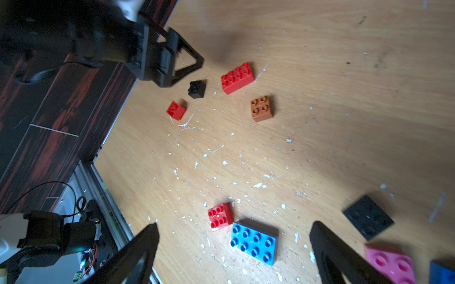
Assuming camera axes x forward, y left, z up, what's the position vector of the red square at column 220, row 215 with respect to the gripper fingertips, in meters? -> [0.154, 0.016, -0.059]
